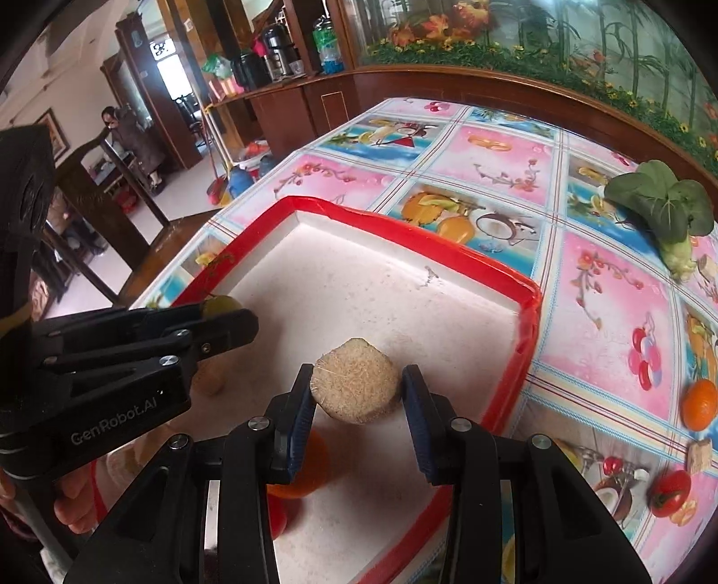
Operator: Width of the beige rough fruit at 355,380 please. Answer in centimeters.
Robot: 3.2 centimeters
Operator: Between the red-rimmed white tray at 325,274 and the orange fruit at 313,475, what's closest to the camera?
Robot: the orange fruit
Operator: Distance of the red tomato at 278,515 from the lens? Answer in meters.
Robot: 0.091 meters
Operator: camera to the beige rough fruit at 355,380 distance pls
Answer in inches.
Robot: 4.0 inches
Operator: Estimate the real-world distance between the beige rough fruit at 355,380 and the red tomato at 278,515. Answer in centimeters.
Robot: 7.4 centimeters
